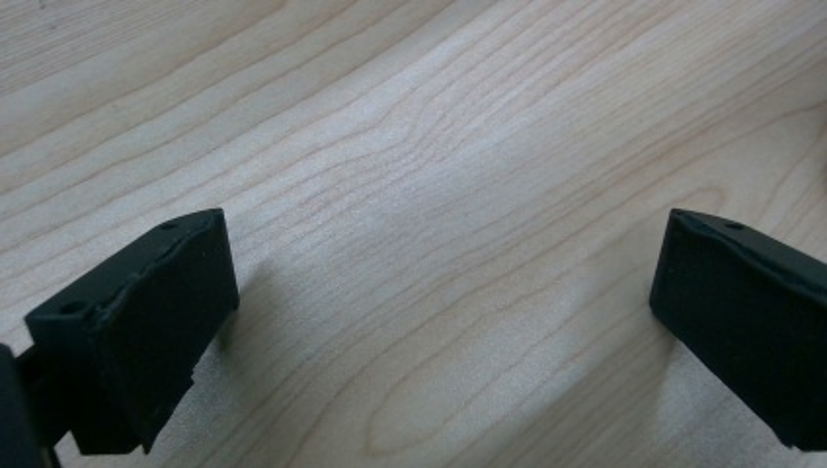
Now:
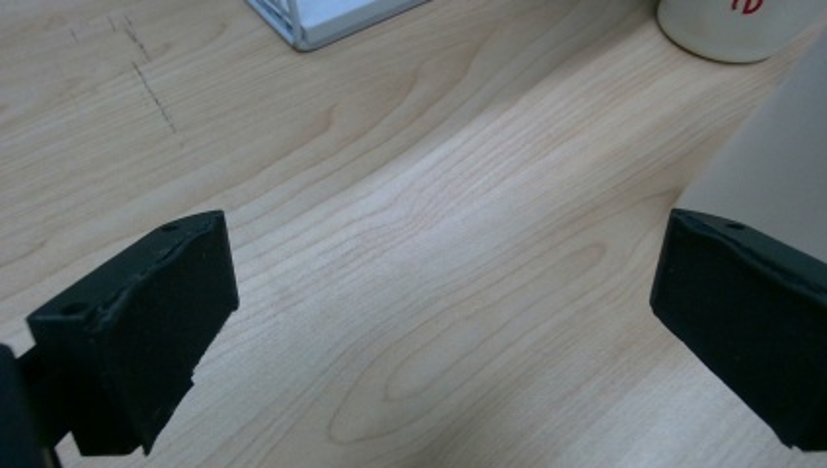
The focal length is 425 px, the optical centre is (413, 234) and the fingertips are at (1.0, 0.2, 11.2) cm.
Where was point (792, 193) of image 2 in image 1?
out of view
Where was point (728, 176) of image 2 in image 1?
out of view
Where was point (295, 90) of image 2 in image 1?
out of view
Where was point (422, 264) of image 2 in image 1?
[429, 218]
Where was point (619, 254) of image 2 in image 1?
[748, 203]
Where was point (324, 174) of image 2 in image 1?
[276, 74]
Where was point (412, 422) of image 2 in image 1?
out of view
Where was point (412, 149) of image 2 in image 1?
[415, 35]
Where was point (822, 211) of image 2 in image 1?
out of view
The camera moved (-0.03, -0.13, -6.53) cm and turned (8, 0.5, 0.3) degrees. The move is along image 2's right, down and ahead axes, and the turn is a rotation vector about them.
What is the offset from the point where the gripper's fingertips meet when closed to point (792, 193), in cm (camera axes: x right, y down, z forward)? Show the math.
In image 1: out of view, so can't triangulate
Estimated depth ≈ 12.6 cm
Right of the camera ≈ 11.4 cm
Down from the camera ≈ -1.2 cm
From the fingertips = (right, down, depth) − fingertips = (11.4, -1.2, 12.6) − (1.0, 0.2, 11.2) = (10.4, -1.4, 1.4) cm
Would closing now pinch that exact spot? no
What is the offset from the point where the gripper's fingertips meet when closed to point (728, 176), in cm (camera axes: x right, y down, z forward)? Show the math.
In image 1: out of view, so can't triangulate
Estimated depth ≈ 14.9 cm
Right of the camera ≈ 11.2 cm
Down from the camera ≈ -2.1 cm
From the fingertips = (right, down, depth) − fingertips = (11.2, -2.1, 14.9) − (1.0, 0.2, 11.2) = (10.2, -2.3, 3.7) cm
Would closing now pinch that exact spot? no
